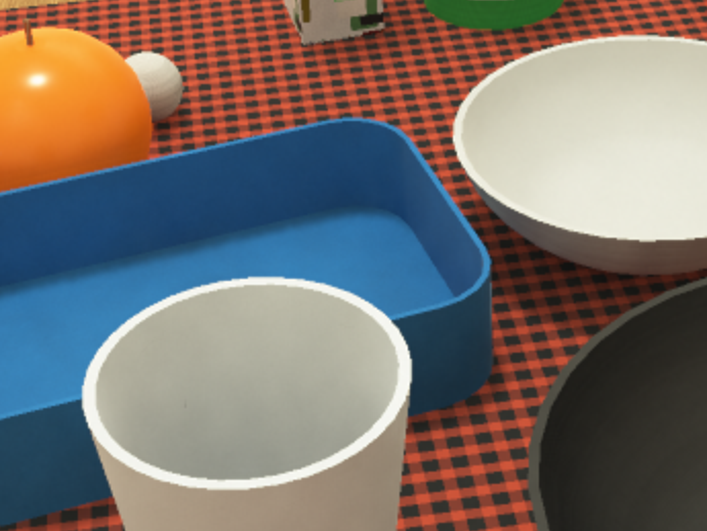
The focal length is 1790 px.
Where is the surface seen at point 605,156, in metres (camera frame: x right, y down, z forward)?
(0.099, -0.043, 0.700)

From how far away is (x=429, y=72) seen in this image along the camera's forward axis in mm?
772

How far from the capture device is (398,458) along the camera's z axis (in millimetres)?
447

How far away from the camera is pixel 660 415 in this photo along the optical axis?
0.545 metres

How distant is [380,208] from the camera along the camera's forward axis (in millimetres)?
683

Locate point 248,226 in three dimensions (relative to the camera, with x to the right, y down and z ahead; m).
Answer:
(-0.039, -0.015, 0.678)

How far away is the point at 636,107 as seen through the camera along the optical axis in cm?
70.6

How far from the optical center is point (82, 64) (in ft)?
2.147

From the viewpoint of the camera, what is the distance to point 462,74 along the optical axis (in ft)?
2.521

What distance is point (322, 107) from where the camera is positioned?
753 mm

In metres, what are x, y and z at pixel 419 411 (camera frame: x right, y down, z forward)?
(0.022, 0.048, 0.590)

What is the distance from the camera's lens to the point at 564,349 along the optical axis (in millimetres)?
613
